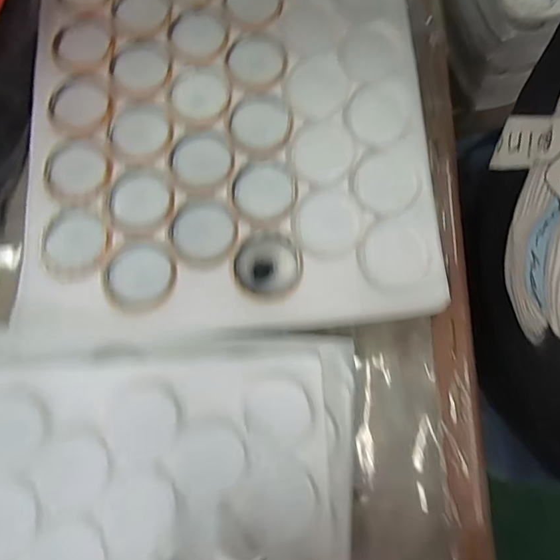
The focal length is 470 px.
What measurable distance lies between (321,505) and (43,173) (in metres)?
0.318

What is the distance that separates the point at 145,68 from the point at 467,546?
17.33 inches

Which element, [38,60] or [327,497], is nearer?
[327,497]

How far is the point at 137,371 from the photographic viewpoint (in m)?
0.359

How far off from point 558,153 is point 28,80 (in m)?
0.401

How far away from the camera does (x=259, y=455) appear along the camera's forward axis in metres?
0.343

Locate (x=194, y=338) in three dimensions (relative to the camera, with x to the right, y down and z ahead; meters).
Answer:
(-0.060, 0.040, 0.353)

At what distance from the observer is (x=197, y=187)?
36.4 cm

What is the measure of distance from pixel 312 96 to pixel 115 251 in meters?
0.194

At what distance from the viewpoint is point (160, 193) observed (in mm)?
365

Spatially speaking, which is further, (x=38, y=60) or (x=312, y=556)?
(x=38, y=60)

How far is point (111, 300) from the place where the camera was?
14.07 inches

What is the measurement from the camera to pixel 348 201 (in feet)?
1.162

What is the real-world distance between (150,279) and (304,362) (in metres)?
0.128

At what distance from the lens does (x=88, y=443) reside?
0.358 m

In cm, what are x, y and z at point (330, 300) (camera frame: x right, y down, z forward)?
(3.7, 1.4, 34.6)

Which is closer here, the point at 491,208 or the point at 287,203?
the point at 287,203

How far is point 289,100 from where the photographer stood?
367 mm

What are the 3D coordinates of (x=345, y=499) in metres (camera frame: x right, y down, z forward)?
(0.046, 0.149, 0.338)

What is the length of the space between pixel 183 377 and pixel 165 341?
0.029m

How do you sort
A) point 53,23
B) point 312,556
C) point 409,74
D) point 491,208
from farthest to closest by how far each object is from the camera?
point 491,208
point 53,23
point 409,74
point 312,556

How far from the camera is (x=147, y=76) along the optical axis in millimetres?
378

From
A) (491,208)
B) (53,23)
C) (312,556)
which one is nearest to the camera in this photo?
(312,556)
